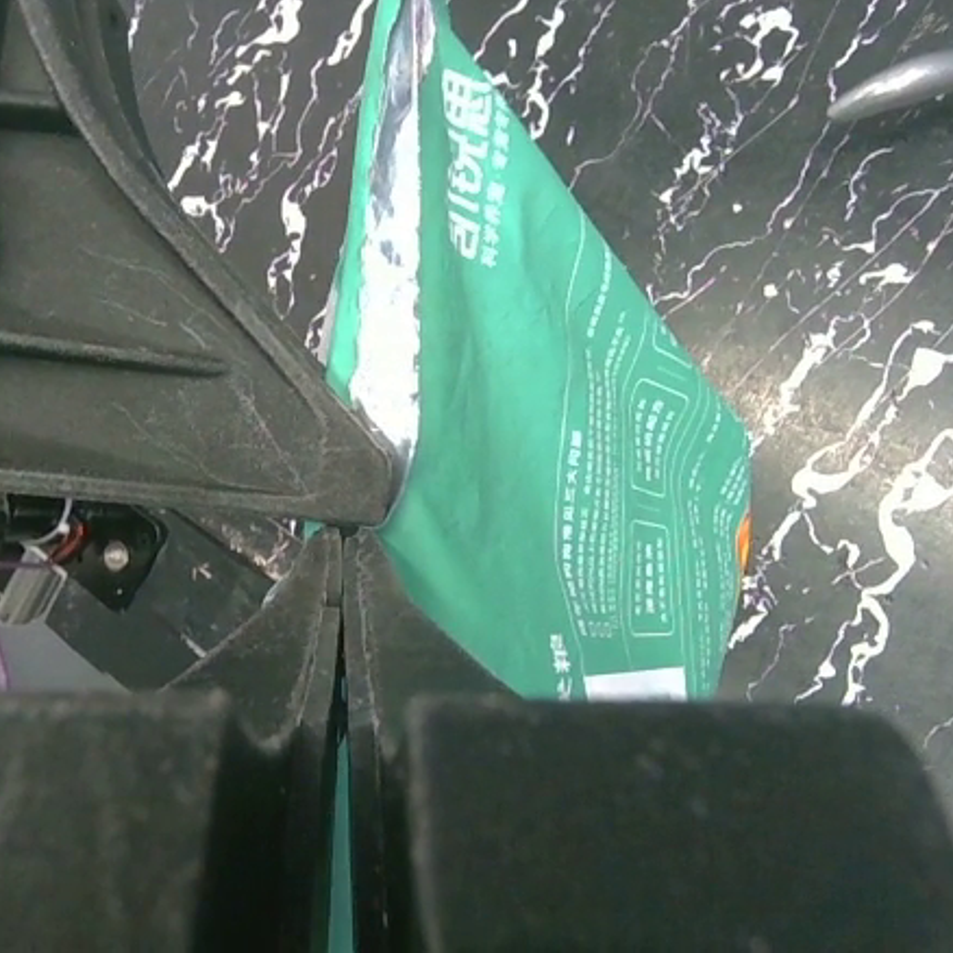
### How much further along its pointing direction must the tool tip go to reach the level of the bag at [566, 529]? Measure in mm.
21

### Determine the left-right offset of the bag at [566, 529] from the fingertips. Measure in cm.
right by 4.7

